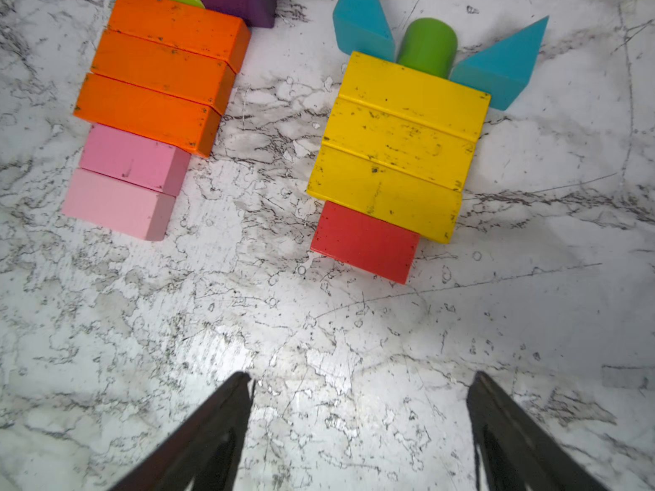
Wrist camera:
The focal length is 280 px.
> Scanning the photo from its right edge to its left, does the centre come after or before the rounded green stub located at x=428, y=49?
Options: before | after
after
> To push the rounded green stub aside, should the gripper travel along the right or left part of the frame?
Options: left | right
right
